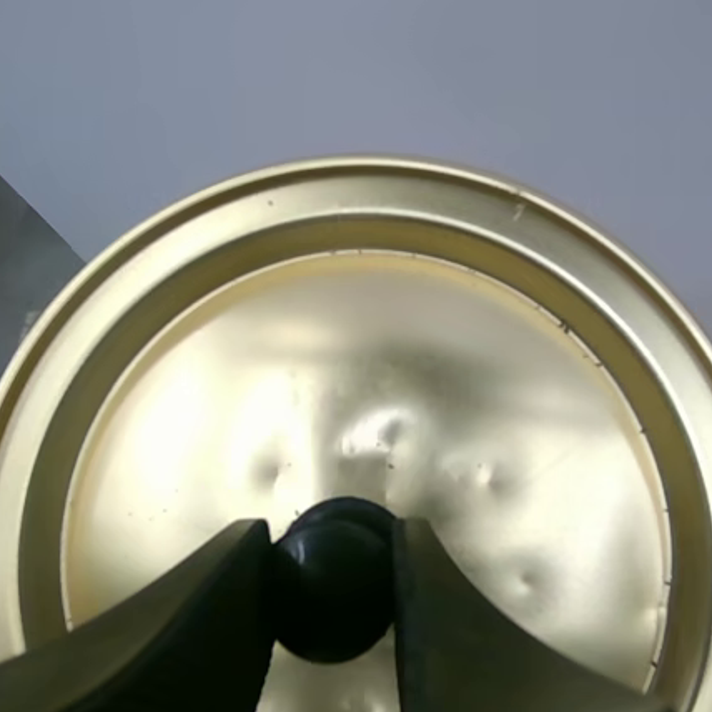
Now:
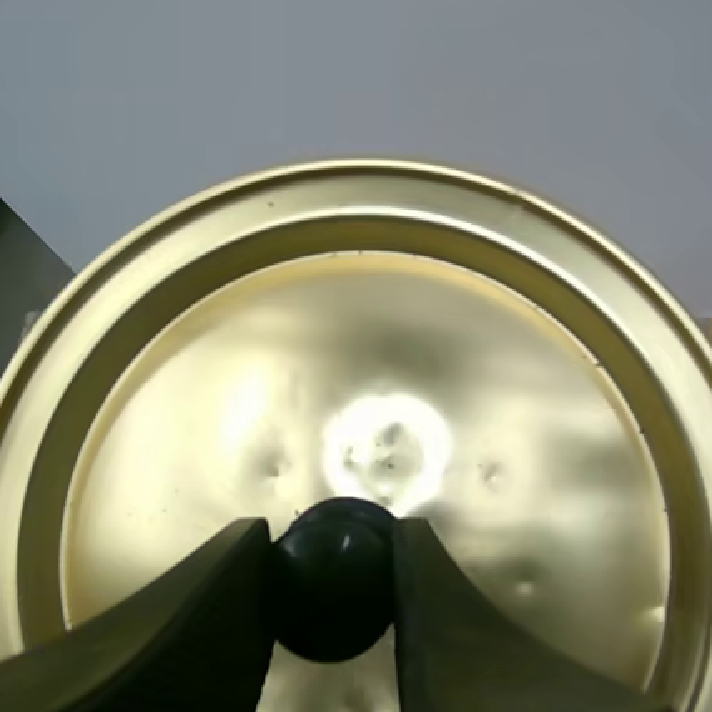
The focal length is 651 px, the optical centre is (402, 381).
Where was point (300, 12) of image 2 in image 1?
[317, 87]
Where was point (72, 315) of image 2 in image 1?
moved
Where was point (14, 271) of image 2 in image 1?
out of view
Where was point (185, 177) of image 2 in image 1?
[190, 189]
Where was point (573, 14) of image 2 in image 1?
[561, 128]
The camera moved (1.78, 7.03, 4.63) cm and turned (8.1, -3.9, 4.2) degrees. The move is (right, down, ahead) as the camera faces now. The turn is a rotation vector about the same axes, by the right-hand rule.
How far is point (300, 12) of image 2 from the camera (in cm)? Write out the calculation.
Same point in image 1: (317, 87)
Lens distortion: small
With the camera's turn undone = (317, 87) rotated by (-8.1, 3.9, -4.2) degrees = (348, 198)
Disparity in y = 198 - 12 = 186 px
Pixels from centre = 198 - 381 = -183 px
Depth = (focal length × move down - pixels from centre × move ahead) / disparity = (651 × 7.03 - (-183) × 4.63) / 186 = (4576.53 - (-847.29)) / 186 = 5423.82 / 186 = 29.2 cm
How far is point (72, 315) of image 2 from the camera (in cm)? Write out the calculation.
Same point in image 1: it moved, so can't triangulate
Estimated depth ≈ 15.7 cm
